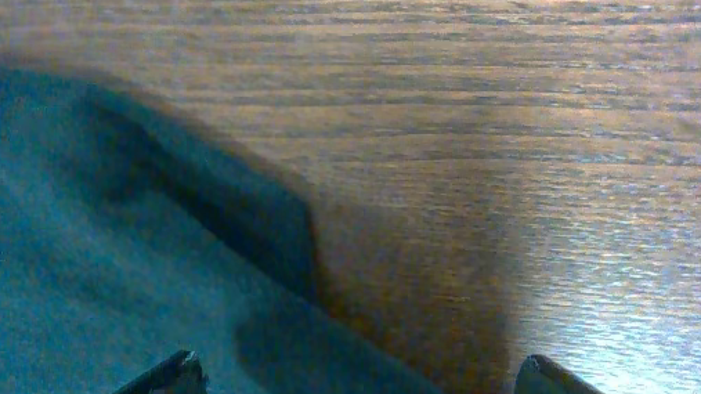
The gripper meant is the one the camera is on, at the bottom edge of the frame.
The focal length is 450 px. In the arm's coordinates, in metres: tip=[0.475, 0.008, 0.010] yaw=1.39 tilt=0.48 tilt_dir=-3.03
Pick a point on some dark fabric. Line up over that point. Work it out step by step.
Dark fabric: at (116, 248)
Going straight down, the gripper lands at: (368, 355)
Error right in the picture ~ -0.068 m
Error up in the picture ~ 0.025 m
Picture right, in the arm's axes = (cos(yaw), sin(yaw)) = (cos(1.39), sin(1.39)) = (0.180, 0.984)
Picture up, in the arm's axes = (-sin(yaw), cos(yaw)) = (-0.984, 0.180)
Move = error right * picture right + error up * picture up = -0.068 * (0.180, 0.984) + 0.025 * (-0.984, 0.180) = (-0.037, -0.062) m
Goal = tip + move = (0.475, 0.008) + (-0.037, -0.062) = (0.438, -0.054) m
Distance to move = sqrt((-0.037)**2 + (-0.062)**2) = 0.072 m
Lined up before the move (within 0.02 m)? 0.072 >= 0.02, so no
